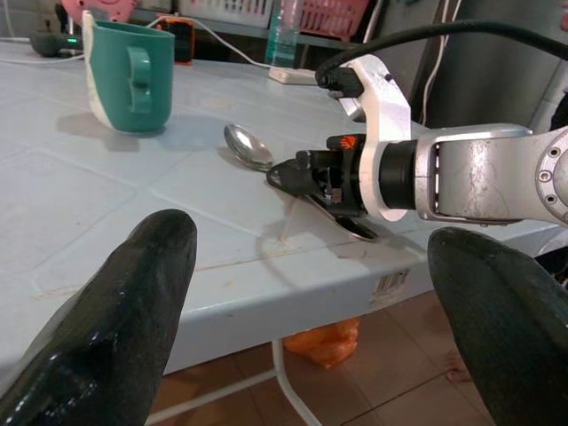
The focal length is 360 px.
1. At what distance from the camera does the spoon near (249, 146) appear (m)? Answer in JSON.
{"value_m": 0.340}
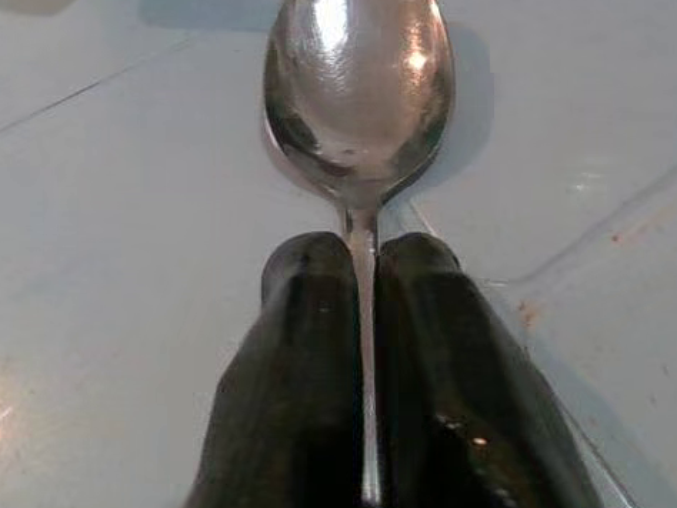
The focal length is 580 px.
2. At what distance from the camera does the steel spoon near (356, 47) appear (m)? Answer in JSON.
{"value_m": 0.122}
